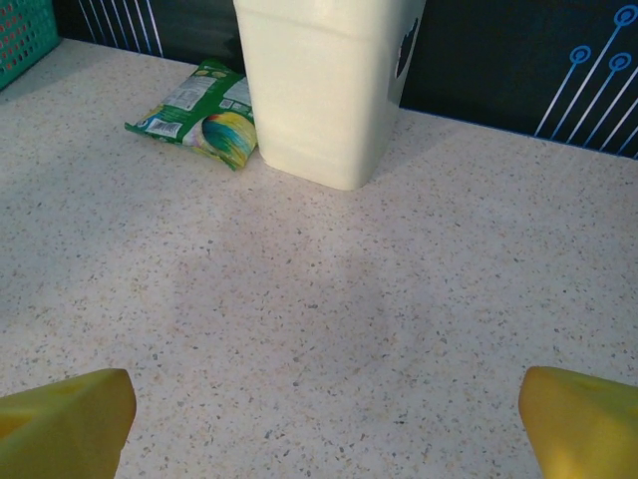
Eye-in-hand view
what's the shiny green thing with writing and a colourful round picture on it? a packet
i need the depth for the cream container at x=324, y=90
Measure in metres. Format: JSON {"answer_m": 0.298}
I'm trying to figure out if pixel x=136, y=336 or pixel x=151, y=109 is closer to the camera. Which? Format: JSON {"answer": "pixel x=136, y=336"}
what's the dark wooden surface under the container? it's not dark wood, it's pale and speckled
I'm trying to figure out how much farther back pixel x=36, y=82 is than pixel x=212, y=336. Any idea, in metres? Format: JSON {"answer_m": 0.187}
Is it pixel x=392, y=353 or the small green packet at x=199, y=114 that's farther from the camera? Format: JSON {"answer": "small green packet at x=199, y=114"}
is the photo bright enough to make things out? yes, though it's a bit dim
